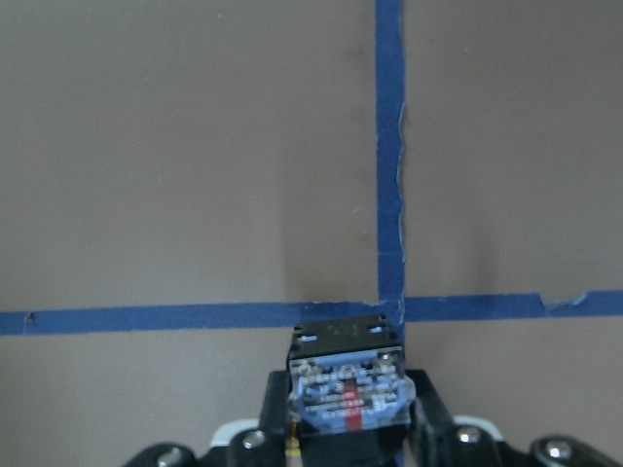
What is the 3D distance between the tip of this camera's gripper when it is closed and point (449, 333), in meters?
0.045

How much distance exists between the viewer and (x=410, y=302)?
0.167 metres

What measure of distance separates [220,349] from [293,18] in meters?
0.121

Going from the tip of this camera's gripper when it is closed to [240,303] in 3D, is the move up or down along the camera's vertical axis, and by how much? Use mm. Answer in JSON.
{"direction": "up", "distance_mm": 32}

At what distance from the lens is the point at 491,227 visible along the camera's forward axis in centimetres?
16.0

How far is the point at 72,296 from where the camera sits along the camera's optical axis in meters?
0.172

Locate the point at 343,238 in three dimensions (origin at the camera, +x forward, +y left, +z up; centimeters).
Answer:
(16.3, -1.1, -0.1)

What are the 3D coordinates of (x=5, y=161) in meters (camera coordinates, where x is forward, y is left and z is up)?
(0.162, 0.111, 0.027)

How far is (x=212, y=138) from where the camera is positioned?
0.157 m

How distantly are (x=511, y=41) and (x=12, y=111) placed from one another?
172 millimetres

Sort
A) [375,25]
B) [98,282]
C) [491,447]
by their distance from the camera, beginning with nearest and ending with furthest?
[491,447] → [375,25] → [98,282]

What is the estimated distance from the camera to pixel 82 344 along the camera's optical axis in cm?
17.6

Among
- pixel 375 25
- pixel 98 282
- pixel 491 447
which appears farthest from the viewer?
pixel 98 282

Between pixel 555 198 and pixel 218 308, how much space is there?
0.127m

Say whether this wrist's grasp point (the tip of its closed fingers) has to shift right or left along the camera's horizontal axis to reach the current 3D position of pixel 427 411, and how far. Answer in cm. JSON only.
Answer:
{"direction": "right", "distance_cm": 2.0}

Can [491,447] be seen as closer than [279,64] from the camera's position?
Yes

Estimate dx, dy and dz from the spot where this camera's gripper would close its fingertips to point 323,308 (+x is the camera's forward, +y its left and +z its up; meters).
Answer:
(0.008, 0.008, 0.030)

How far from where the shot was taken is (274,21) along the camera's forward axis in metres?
0.149

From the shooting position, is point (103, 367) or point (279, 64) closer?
point (279, 64)

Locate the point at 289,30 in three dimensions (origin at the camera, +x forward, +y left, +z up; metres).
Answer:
(0.149, 0.008, 0.067)

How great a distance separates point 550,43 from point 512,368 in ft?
0.378

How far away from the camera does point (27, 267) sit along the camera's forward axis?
0.559 ft

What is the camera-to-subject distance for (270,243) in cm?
16.4

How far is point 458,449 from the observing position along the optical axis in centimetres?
10.6

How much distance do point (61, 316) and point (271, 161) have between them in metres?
0.101

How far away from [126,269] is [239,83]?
0.080 meters
